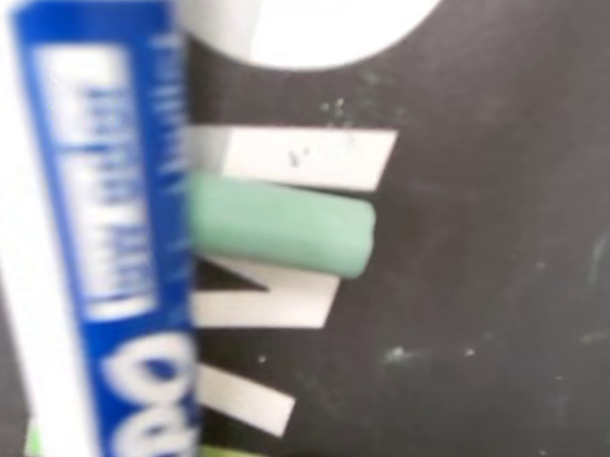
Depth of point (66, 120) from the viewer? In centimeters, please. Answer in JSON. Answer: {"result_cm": 4.3}
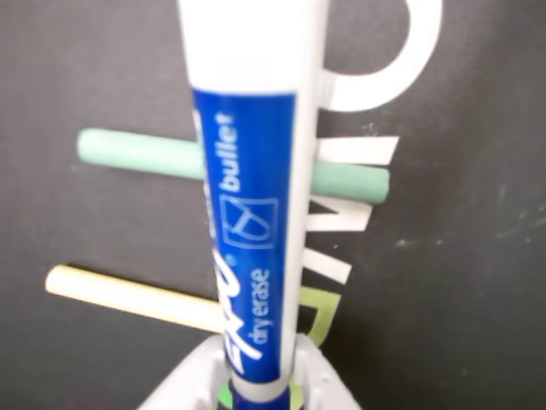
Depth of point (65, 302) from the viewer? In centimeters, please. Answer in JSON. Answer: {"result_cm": 11.2}
